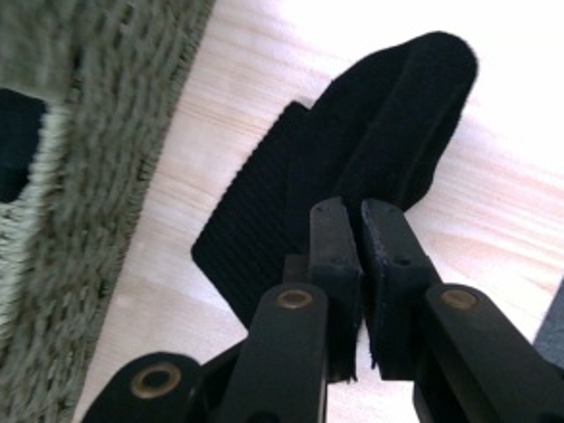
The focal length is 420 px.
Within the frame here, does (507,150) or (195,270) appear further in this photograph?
(195,270)

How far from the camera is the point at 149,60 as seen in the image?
0.150 meters

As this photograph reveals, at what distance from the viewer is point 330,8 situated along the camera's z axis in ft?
0.558

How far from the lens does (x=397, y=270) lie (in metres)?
0.075

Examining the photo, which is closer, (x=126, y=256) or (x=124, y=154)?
(x=124, y=154)

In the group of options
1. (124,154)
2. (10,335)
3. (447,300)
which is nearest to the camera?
(447,300)

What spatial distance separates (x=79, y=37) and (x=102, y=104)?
24 mm

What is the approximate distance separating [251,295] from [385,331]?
0.315 ft

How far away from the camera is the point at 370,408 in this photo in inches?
7.37

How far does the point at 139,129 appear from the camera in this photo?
0.530 feet

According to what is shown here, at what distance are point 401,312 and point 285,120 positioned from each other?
0.110m

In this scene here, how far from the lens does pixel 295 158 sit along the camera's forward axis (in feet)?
0.531

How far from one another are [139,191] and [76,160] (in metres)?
0.052

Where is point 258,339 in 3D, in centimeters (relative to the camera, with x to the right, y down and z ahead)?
(-0.3, 1.9, 6.3)

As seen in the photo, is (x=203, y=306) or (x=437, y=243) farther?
(x=203, y=306)

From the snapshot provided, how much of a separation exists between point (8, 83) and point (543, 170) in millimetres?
181

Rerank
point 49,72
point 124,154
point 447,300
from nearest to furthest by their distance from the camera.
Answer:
point 447,300
point 49,72
point 124,154

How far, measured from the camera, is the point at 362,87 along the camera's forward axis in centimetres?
15.5

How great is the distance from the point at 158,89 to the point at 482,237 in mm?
144

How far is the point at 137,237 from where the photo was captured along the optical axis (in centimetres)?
19.6

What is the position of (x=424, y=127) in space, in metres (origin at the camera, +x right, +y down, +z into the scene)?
(0.045, -0.026, 0.129)

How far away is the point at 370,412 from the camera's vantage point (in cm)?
18.7

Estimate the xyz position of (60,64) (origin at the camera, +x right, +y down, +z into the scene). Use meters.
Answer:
(-0.057, -0.038, 0.113)
